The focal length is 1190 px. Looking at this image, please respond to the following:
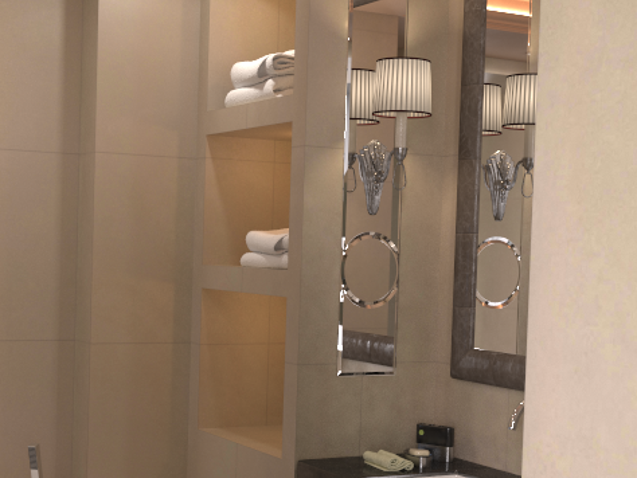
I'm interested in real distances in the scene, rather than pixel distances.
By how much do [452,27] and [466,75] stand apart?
0.22 m

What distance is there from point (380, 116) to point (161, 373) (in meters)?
1.22

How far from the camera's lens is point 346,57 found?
3.56 meters

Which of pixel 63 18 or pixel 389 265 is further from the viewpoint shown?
pixel 63 18

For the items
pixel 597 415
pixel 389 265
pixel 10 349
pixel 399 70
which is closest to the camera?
pixel 597 415

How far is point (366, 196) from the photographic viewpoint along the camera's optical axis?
3591 millimetres

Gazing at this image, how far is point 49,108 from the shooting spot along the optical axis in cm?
403

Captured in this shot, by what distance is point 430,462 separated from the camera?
11.3 feet

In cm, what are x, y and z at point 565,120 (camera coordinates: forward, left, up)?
(134, -27, 13)

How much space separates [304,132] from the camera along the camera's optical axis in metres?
3.49

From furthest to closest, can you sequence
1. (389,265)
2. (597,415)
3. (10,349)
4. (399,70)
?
(10,349) > (389,265) > (399,70) > (597,415)

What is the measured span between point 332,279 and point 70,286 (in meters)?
1.04

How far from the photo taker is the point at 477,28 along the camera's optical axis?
3562mm

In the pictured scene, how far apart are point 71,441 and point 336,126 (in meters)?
1.47

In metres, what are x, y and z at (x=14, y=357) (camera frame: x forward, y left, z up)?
(3.97, 1.03, -0.40)

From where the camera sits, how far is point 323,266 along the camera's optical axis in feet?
11.6

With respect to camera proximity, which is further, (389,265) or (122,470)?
(122,470)

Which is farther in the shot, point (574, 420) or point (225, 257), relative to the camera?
point (225, 257)

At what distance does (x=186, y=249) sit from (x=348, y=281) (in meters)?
0.79

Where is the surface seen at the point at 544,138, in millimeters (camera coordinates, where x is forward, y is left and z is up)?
(1370, -256, 113)

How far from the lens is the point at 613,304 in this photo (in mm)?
1268

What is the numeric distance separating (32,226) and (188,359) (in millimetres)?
704

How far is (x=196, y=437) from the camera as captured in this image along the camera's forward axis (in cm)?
407
